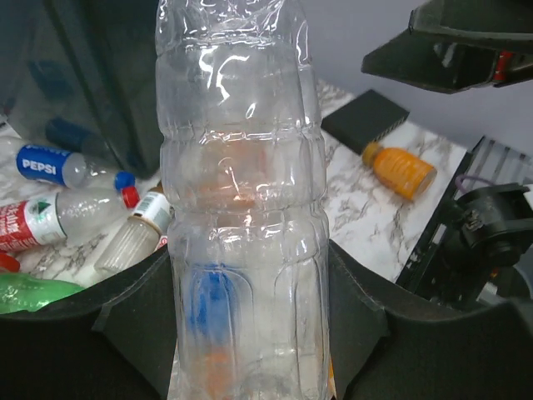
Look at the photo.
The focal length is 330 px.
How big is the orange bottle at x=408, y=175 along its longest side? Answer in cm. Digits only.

12.4

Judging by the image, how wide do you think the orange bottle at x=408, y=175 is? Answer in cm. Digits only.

6.6

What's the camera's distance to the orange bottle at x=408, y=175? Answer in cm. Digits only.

51.8

